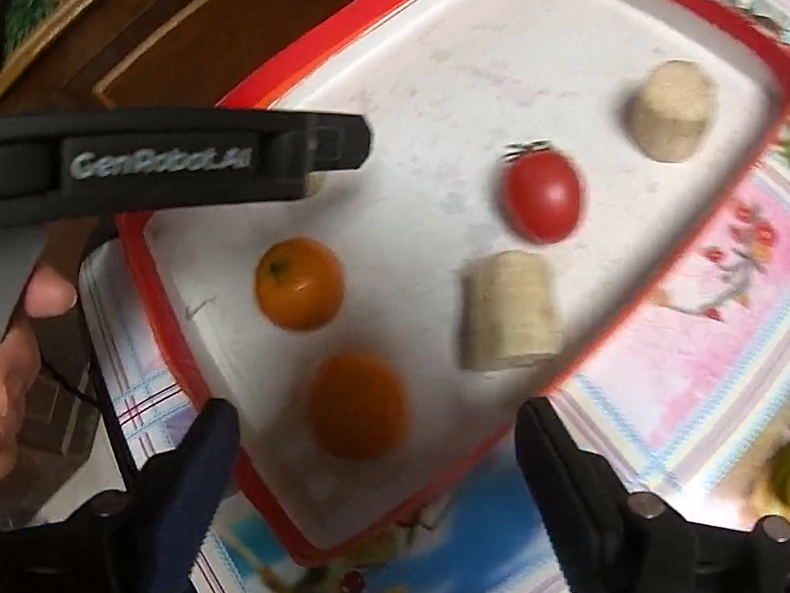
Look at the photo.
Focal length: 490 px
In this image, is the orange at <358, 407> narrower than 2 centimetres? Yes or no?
No.
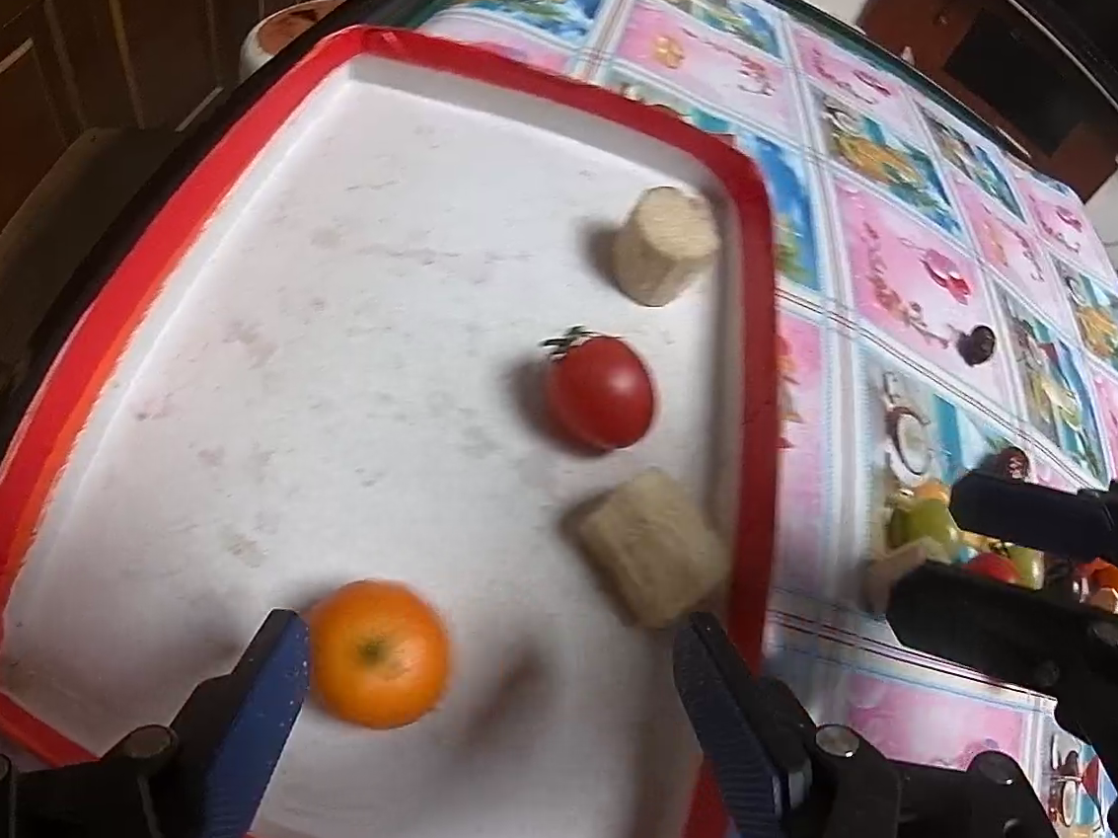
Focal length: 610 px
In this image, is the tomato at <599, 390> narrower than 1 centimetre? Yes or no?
No.
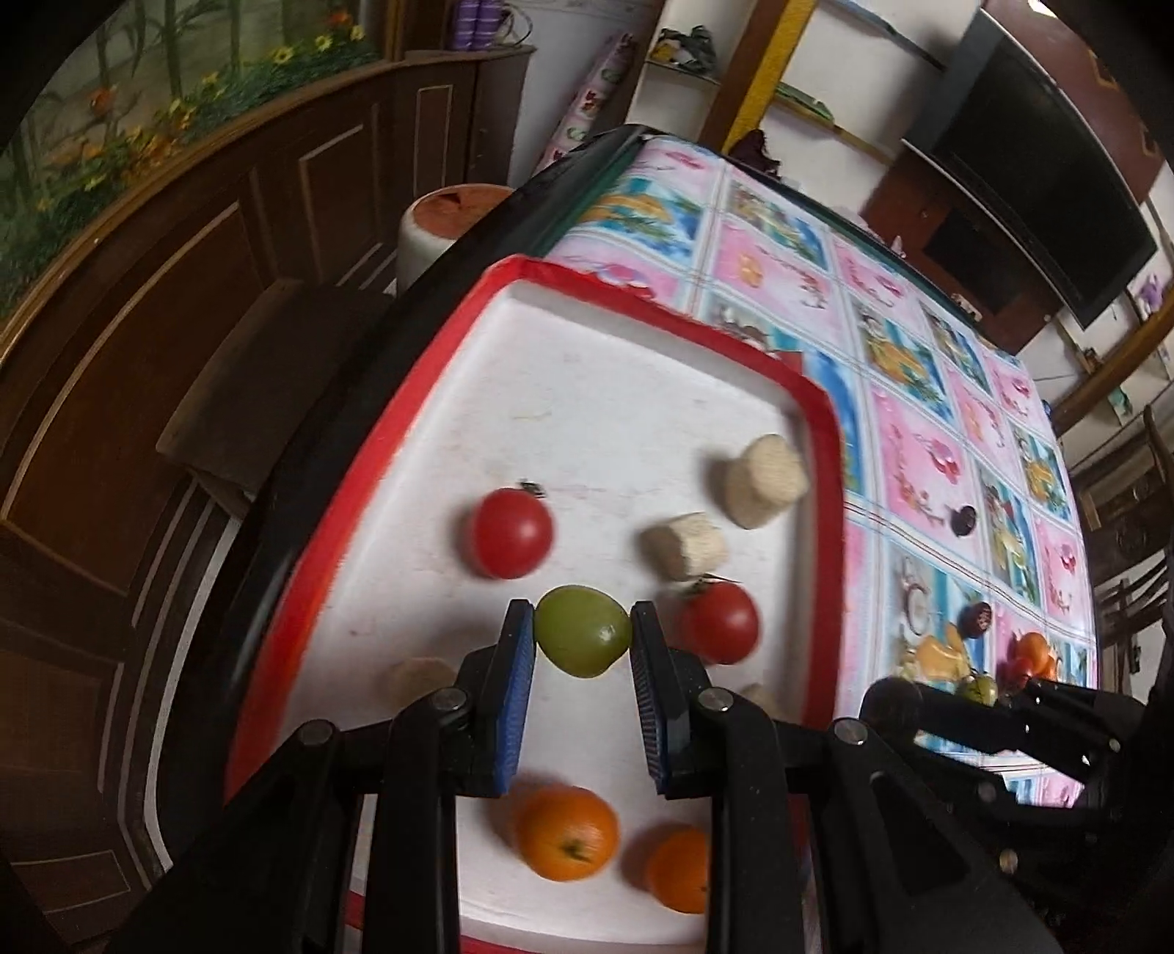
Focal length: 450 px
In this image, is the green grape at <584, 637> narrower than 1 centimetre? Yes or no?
No.
